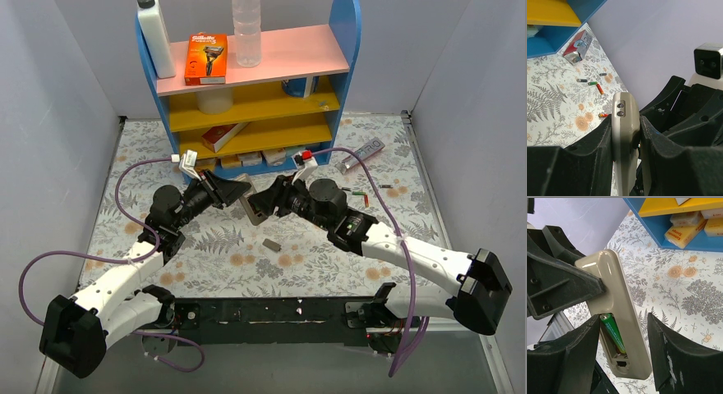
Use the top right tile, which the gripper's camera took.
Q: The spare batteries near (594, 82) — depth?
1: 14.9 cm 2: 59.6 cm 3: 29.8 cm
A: 2
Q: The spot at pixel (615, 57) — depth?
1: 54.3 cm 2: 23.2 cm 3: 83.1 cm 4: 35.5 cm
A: 3
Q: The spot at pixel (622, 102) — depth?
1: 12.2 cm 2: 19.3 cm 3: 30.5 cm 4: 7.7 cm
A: 1
